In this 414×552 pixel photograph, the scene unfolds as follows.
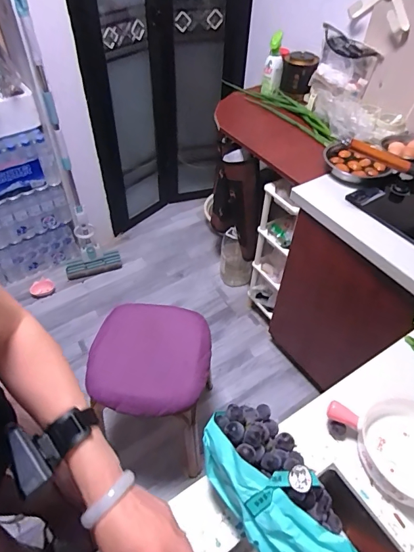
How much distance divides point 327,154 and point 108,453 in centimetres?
106.7

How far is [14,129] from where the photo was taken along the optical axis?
4.616 ft

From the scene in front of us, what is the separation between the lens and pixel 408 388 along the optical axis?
0.731m

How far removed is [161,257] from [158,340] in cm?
92.3

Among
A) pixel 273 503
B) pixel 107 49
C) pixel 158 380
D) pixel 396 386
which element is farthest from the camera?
pixel 107 49

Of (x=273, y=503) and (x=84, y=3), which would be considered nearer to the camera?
(x=273, y=503)

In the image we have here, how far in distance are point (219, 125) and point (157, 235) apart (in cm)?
81.9

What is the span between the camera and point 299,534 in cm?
47.5

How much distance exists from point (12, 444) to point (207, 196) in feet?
6.282

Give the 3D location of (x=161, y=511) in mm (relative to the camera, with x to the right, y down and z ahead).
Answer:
(-48, 246, 410)

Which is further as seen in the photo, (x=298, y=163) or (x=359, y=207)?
(x=298, y=163)

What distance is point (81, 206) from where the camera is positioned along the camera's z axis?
161.9cm

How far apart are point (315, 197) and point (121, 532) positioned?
937 mm

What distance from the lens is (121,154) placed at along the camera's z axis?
1.787m

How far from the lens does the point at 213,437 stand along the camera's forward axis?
0.534m

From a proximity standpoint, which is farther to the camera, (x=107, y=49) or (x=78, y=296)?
(x=78, y=296)

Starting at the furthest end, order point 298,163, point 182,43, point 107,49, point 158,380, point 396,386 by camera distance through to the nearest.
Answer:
point 182,43
point 107,49
point 298,163
point 158,380
point 396,386

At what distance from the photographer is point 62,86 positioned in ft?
4.452

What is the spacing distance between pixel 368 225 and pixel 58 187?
1.257m

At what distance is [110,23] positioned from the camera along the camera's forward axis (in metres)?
1.360

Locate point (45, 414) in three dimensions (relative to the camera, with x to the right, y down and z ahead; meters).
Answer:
(-0.174, 0.149, 0.411)

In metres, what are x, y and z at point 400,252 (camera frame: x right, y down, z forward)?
(0.485, -0.060, 0.973)

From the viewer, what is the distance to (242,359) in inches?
63.30
